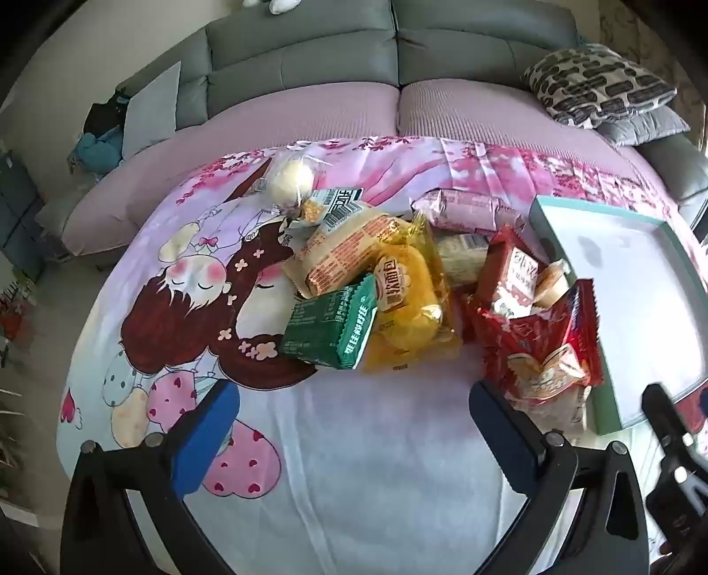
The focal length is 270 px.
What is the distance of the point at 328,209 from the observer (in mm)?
246

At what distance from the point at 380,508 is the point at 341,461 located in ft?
0.13

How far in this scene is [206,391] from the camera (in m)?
0.19

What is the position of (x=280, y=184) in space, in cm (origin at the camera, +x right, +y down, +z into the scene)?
(-7.5, -12.5, 25.6)

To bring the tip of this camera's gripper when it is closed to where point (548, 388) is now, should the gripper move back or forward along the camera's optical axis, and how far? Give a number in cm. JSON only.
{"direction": "back", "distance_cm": 2.1}

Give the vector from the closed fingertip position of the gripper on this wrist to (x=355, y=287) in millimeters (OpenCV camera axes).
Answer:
(2, -44, 24)

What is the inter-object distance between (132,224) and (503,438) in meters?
0.97

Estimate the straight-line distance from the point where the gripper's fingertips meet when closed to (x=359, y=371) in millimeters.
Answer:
56

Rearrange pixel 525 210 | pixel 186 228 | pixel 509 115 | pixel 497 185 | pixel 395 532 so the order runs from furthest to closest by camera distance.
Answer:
pixel 509 115
pixel 186 228
pixel 497 185
pixel 525 210
pixel 395 532

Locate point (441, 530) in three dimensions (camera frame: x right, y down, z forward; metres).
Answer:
(0.054, 0.138, 0.116)

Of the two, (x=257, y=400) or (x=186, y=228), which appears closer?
(x=257, y=400)

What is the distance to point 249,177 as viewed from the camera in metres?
0.35

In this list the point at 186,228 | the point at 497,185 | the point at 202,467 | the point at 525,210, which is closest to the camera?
the point at 202,467

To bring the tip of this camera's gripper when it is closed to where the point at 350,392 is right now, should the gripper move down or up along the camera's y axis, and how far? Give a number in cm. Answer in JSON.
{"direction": "down", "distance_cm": 2.4}

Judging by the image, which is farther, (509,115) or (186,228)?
(509,115)

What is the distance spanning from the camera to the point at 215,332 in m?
0.22

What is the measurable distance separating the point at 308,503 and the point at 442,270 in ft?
0.58

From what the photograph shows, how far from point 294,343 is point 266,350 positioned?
4.2cm

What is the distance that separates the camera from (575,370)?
0.344ft

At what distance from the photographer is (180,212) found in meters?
0.33

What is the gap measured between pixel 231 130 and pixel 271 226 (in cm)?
51.5

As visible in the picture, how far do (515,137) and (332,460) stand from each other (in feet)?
1.78

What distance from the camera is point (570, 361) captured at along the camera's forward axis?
10.4 cm

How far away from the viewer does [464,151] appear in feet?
1.07

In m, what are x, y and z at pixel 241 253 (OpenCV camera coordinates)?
(-0.116, -0.053, 0.262)

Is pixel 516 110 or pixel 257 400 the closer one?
pixel 257 400

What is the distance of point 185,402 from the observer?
182 mm
